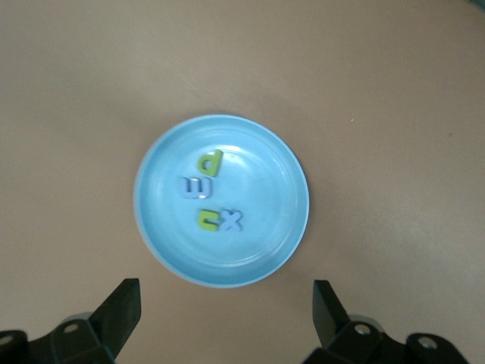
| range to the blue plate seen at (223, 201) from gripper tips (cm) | 19.5 |
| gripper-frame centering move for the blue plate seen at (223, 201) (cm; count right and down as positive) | [-1.6, -2.6] |
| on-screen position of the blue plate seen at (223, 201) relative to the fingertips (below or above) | above |
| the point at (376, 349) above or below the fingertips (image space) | below |
